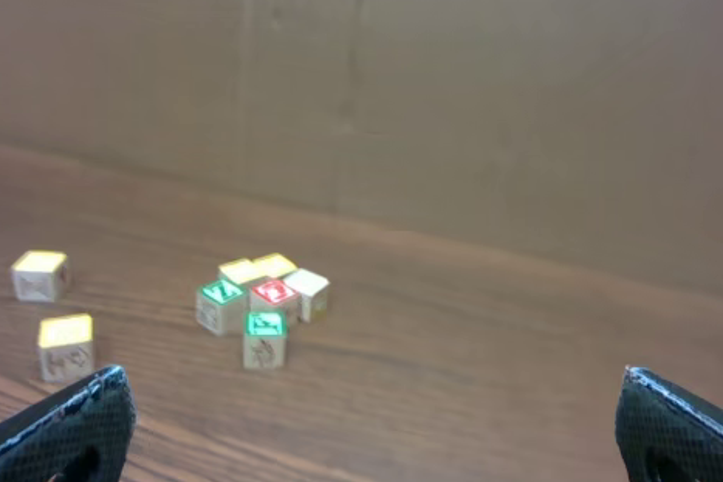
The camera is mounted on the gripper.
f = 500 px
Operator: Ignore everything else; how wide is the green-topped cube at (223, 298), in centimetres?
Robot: 4.0 cm
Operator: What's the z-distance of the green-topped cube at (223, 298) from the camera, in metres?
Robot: 0.410 m
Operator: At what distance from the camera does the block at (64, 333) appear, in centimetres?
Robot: 34.4 cm
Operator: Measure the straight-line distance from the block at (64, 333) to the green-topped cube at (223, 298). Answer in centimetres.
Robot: 11.3 cm
